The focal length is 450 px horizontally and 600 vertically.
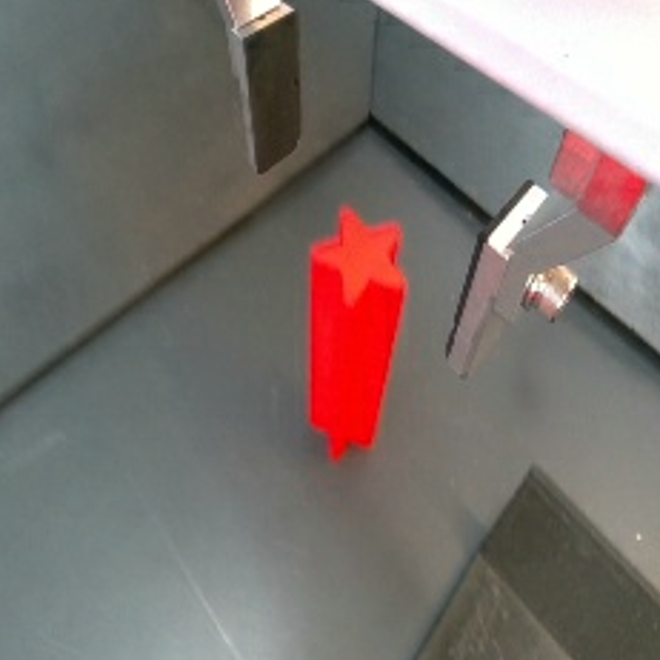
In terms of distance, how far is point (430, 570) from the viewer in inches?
8.34

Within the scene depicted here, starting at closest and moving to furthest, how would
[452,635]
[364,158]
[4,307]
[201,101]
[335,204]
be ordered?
[452,635], [4,307], [201,101], [335,204], [364,158]

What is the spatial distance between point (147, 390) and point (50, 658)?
10.0 cm

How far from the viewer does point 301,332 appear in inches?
10.56

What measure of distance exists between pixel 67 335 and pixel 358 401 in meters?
0.165

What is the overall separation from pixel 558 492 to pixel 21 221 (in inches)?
11.02

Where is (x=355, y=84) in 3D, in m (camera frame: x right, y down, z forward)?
(0.020, -0.141, 0.340)

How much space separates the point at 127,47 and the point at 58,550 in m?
0.203

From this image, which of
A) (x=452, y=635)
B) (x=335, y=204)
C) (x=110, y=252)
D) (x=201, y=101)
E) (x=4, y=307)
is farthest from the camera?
(x=335, y=204)

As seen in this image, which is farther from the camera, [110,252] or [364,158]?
[364,158]

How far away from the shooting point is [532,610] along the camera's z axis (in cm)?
19.8

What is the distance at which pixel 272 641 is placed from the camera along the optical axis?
19.6 cm

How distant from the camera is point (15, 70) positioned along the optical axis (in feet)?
0.737

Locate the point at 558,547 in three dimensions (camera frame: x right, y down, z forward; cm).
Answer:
(9.9, 7.1, 19.2)

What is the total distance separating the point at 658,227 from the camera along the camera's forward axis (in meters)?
0.260

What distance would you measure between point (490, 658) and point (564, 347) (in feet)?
0.487

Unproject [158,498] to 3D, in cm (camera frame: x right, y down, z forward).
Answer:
(-8.5, 6.2, 22.1)

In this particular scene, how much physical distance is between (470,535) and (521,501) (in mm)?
32

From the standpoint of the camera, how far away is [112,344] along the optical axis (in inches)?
10.15

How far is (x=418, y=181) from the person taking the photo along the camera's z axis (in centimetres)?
33.3

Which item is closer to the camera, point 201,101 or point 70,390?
point 70,390

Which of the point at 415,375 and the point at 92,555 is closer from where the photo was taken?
the point at 92,555

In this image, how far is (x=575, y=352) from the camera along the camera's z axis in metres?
0.271
